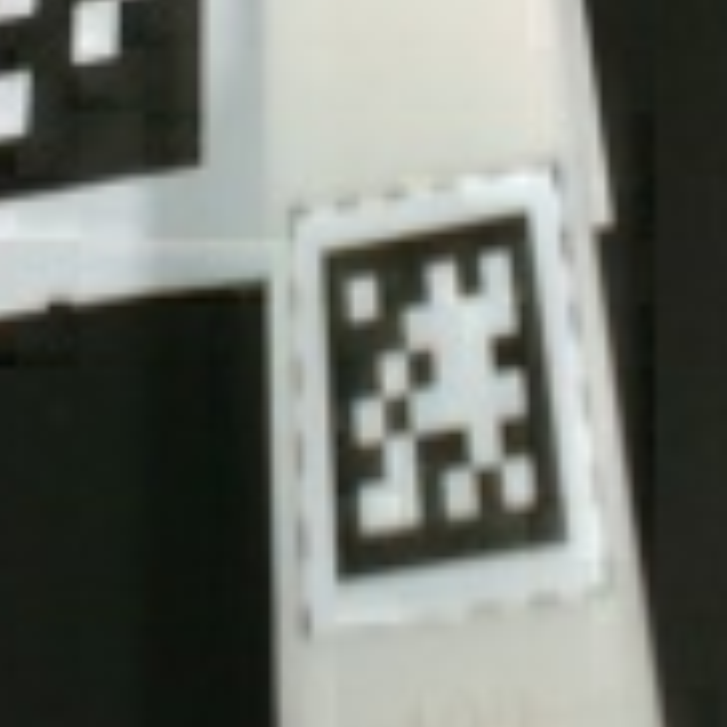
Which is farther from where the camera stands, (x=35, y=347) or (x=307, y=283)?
(x=35, y=347)

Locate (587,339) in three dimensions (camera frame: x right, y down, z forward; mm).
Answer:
(20, -1, 114)

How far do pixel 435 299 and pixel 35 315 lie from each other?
61 millimetres

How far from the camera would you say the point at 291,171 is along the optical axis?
0.397 ft

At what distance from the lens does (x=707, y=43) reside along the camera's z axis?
0.527 ft

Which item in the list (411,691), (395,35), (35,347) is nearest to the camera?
(411,691)

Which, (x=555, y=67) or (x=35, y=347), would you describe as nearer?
(x=555, y=67)

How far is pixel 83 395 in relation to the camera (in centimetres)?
15.1

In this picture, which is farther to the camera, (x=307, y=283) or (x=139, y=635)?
(x=139, y=635)

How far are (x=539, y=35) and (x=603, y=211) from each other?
33 mm

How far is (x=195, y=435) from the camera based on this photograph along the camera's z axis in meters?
0.148

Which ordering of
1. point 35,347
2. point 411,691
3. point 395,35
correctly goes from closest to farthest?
1. point 411,691
2. point 395,35
3. point 35,347

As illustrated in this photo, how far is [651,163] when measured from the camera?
0.155 meters

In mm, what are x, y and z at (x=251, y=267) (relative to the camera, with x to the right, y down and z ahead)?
(-14, -7, 154)

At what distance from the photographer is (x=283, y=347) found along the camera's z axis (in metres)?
0.115

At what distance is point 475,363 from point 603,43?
58 millimetres

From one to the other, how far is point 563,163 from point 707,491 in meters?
0.034

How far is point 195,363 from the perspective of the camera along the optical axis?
0.494 ft

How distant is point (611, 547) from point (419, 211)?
2.5 centimetres

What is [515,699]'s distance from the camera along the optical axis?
4.06 inches

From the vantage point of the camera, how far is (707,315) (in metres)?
0.148

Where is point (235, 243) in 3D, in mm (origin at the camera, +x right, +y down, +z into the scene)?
(-16, -8, 156)
